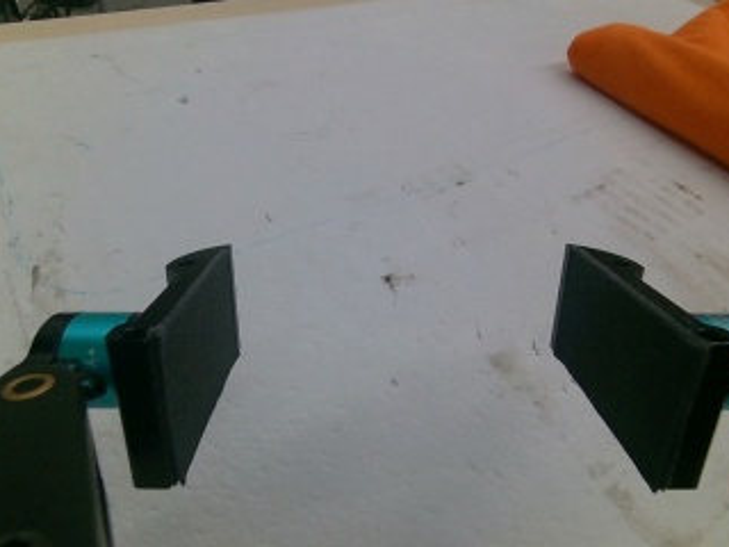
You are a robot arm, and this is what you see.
Query: In this image, is the spot at pixel (42,103) over 40 centimetres away from the camera? Reply YES or NO.
Result: NO
Query: Please determine how far apart the spot at pixel (718,370) and the spot at pixel (67,51) are. [cm] Reply in plain English.
Result: A straight line from the spot at pixel (718,370) to the spot at pixel (67,51) would be 33.1 centimetres long.
Query: Can you tell how much farther the camera is from the spot at pixel (256,115) than from the spot at pixel (112,295)? [cm] Reply in plain English.
Result: Behind the spot at pixel (112,295), at a greater camera distance, sits the spot at pixel (256,115), by 8.7 centimetres.
Query: Is the spot at pixel (465,475) at less than 10 centimetres from the camera? Reply YES or NO.
Result: NO
